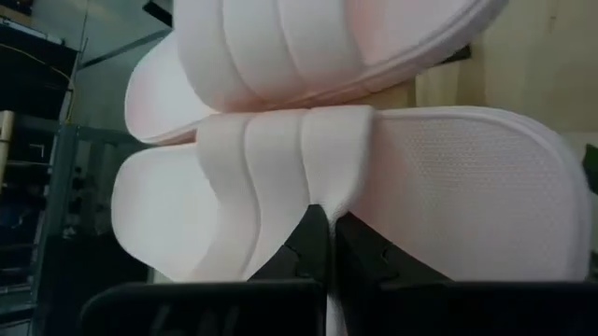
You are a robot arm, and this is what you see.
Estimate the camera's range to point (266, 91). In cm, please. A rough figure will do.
Depth: 12 cm.
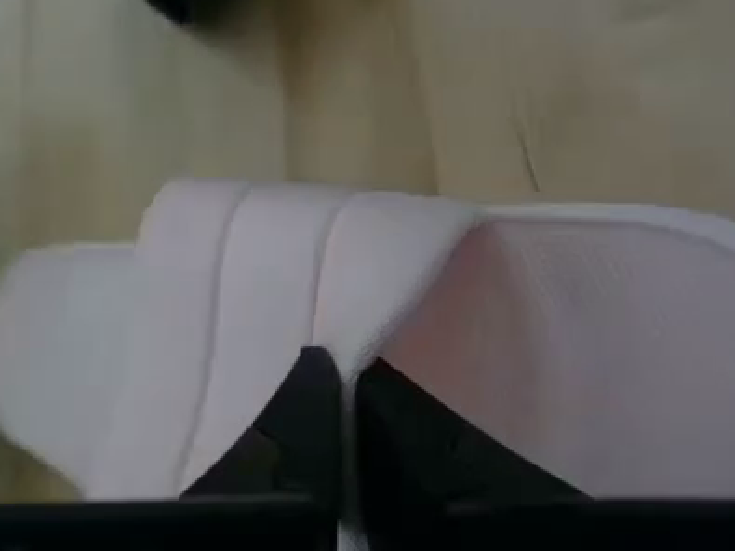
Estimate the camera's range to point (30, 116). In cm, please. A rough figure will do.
Depth: 26 cm.
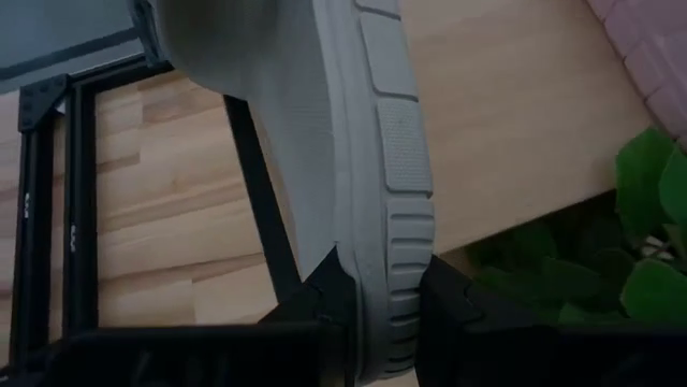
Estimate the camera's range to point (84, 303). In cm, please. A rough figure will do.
Depth: 34 cm.
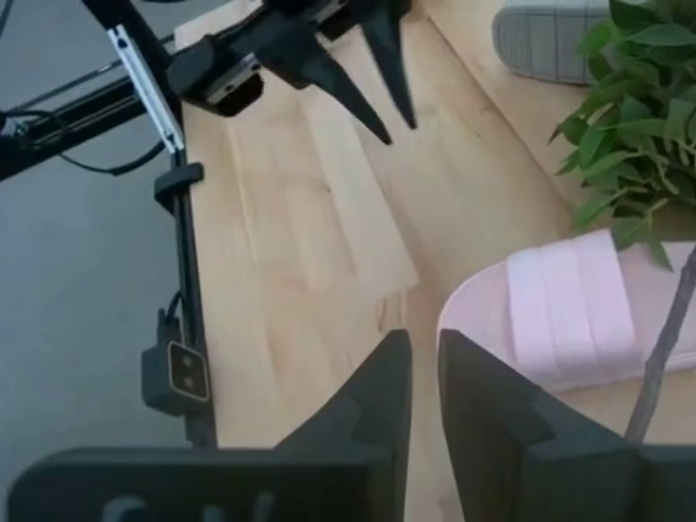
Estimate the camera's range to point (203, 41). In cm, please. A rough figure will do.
Depth: 26 cm.
